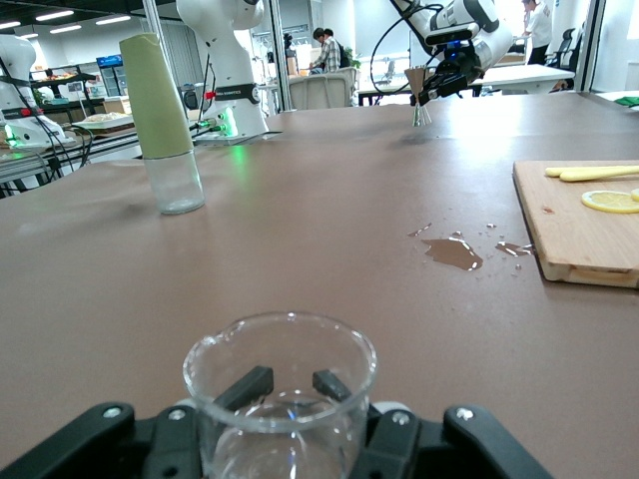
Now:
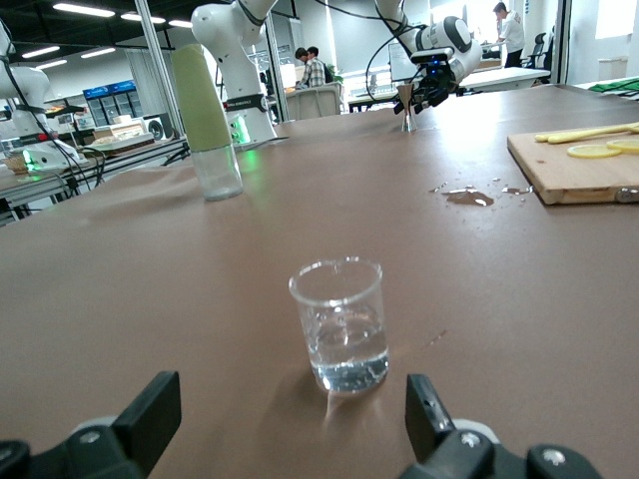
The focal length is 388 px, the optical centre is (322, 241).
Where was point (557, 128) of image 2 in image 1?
[575, 155]
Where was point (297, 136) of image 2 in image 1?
[291, 131]
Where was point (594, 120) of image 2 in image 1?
[619, 146]
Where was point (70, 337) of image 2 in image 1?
out of view
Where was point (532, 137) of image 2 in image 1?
[542, 168]
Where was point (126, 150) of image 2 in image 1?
[118, 129]
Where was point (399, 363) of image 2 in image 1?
out of view
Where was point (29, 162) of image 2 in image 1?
[11, 137]
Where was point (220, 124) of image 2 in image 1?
[178, 128]
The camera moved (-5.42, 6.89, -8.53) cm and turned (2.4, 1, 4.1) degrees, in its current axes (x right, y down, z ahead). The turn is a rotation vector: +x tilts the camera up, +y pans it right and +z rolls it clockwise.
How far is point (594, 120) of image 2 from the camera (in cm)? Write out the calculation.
In image 1: (619, 146)
Lens distortion: small
Corrected for the turn = (619, 146) rotated by (-2.4, -1, -4.1) degrees = (599, 144)
Parallax in y = 144 - 120 = 24 px
Pixels from centre = 144 - 241 = -97 px
Depth = (focal length · move down - pixels from centre · move ahead) / parallax = (388 · 6.89 - (-97) · (-8.53)) / 24 = (2673.32 - 827.41) / 24 = 1845.91 / 24 = 76.9 cm
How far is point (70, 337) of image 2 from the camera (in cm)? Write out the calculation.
In image 1: out of view, so can't triangulate
Estimated depth ≈ 30.3 cm
